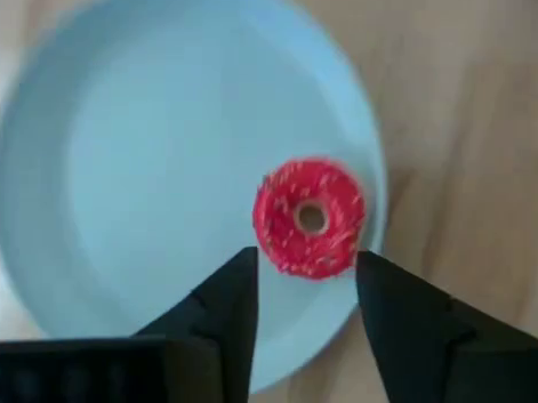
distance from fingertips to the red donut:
5 cm.
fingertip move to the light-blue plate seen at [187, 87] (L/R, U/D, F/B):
Left: 5 cm, up: 5 cm and forward: 9 cm.
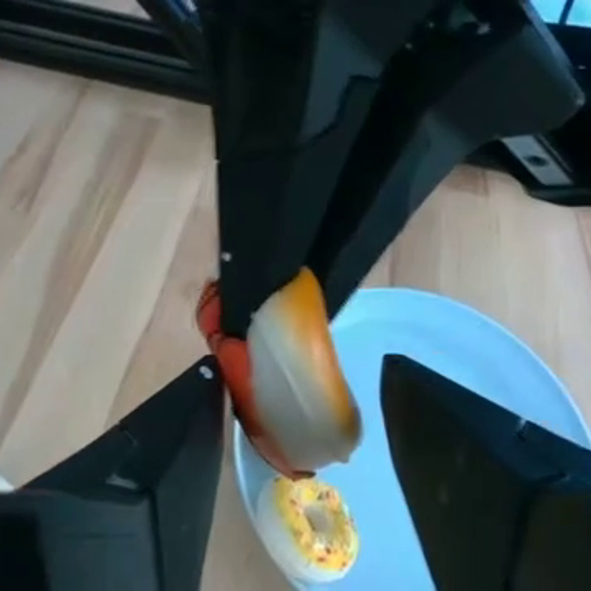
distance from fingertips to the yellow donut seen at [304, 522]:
14 cm.
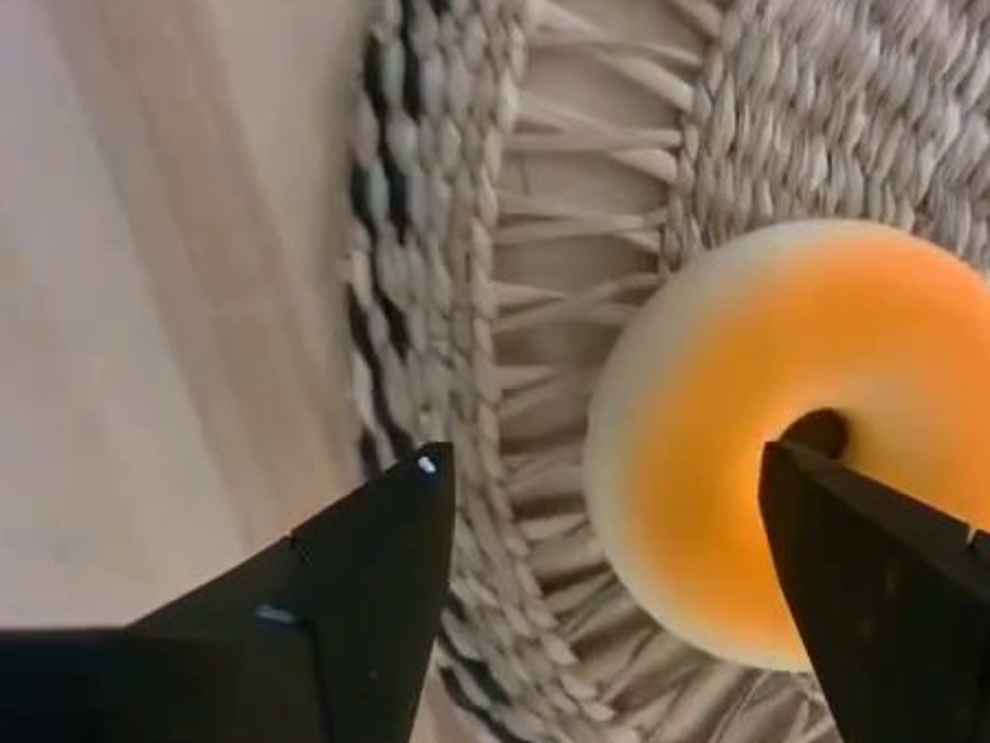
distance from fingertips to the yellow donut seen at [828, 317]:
4 cm.
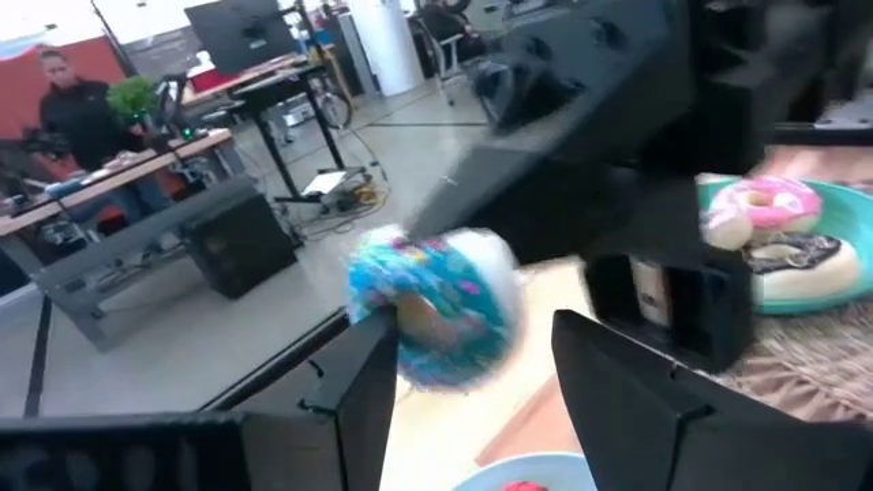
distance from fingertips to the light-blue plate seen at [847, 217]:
44 cm.
